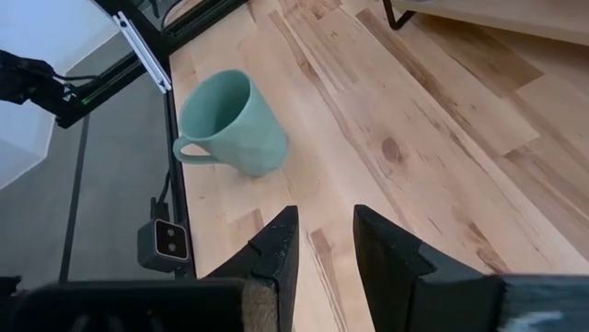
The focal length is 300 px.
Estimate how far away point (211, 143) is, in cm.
28.3
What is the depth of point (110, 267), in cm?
171.7
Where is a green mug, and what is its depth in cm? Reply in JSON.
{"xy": [219, 116], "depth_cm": 34.7}
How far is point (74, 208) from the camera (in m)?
2.173
